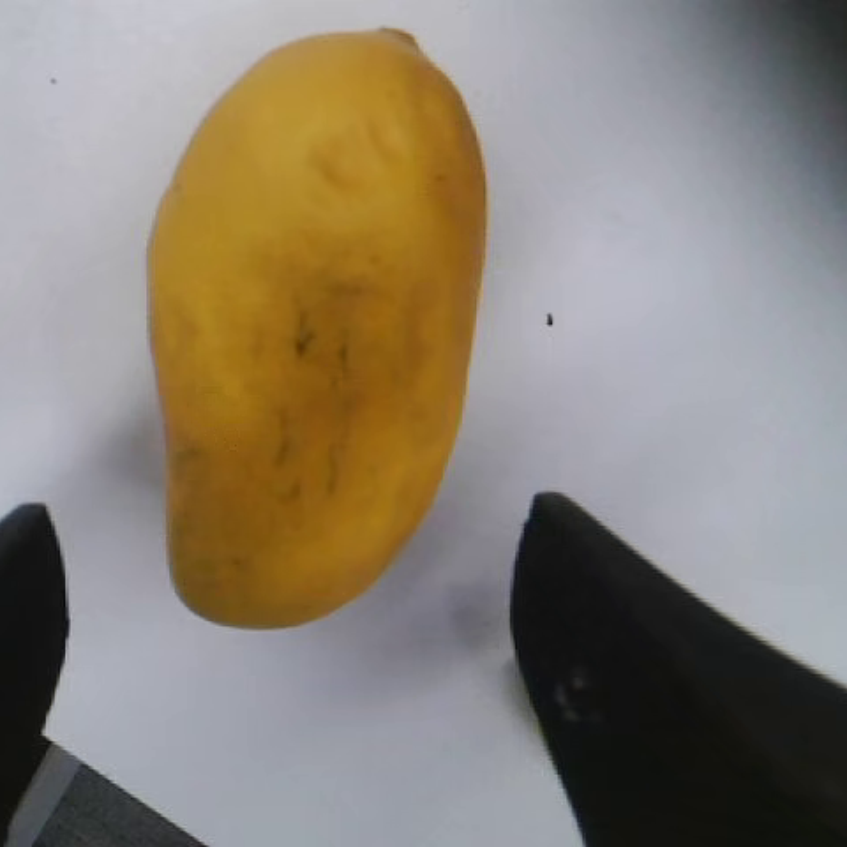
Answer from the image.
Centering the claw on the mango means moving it 0.004m right and 0.028m up.
